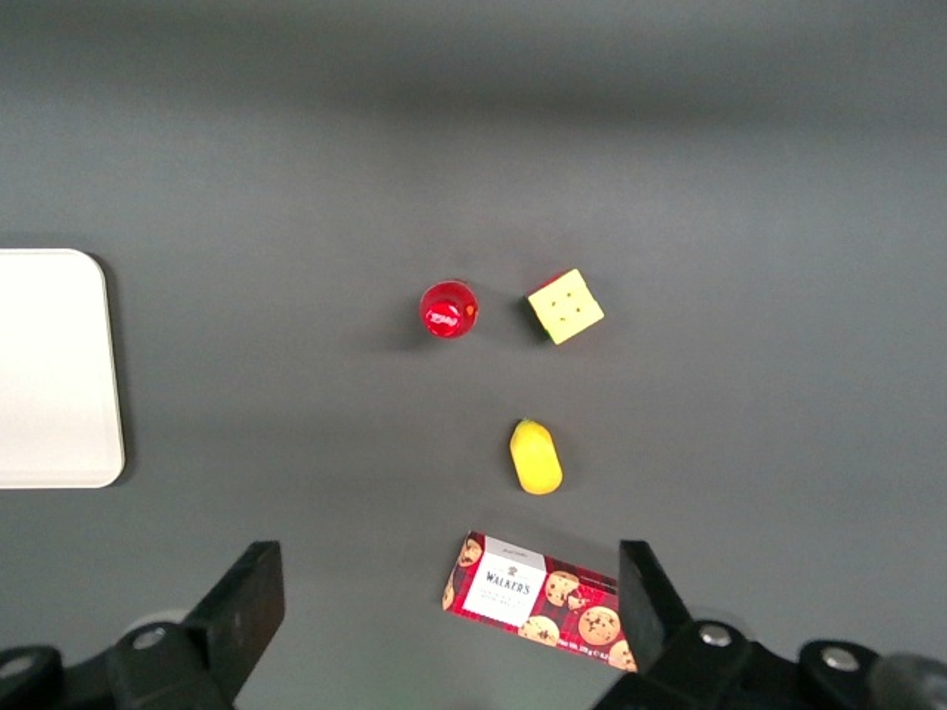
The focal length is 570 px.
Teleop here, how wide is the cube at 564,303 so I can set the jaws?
5.7 cm.
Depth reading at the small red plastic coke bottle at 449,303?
45.1 cm.
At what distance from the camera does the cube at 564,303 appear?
56.6 cm.
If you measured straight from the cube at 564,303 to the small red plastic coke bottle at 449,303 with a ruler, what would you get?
15.8 cm.
